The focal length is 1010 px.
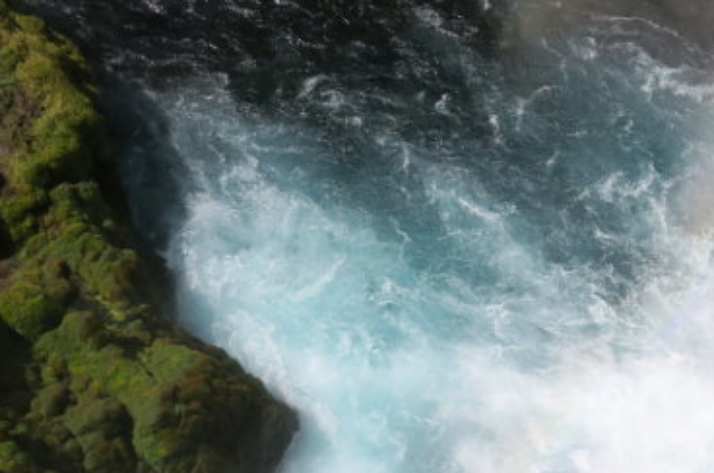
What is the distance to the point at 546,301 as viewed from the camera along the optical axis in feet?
47.8

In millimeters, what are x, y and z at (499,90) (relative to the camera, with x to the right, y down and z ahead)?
(2657, -2715, 18786)

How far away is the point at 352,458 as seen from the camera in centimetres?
1263

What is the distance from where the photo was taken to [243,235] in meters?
15.5

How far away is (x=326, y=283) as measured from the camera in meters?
14.8

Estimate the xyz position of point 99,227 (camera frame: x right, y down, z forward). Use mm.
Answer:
(-3390, -91, 14059)

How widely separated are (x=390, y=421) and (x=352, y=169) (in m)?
5.19

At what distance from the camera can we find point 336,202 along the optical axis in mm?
16156

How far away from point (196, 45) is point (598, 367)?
10101 millimetres

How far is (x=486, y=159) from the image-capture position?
1711 centimetres

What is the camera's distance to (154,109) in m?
17.7

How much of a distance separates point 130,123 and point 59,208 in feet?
12.2

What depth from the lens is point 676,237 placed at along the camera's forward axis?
15517 mm

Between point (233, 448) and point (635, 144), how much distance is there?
30.6ft

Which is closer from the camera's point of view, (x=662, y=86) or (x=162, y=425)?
(x=162, y=425)

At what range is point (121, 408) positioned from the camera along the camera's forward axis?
1162cm

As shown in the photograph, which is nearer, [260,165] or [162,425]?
[162,425]

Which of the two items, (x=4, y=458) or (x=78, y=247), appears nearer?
(x=4, y=458)

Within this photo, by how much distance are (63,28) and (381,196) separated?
7061 millimetres

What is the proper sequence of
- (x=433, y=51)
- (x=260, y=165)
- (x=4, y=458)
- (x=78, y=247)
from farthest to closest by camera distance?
(x=433, y=51) > (x=260, y=165) > (x=78, y=247) > (x=4, y=458)

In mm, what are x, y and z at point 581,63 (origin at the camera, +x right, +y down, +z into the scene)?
(4336, -3363, 19427)

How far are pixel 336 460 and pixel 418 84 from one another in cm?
852

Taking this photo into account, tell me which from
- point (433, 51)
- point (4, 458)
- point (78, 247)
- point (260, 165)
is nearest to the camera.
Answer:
point (4, 458)
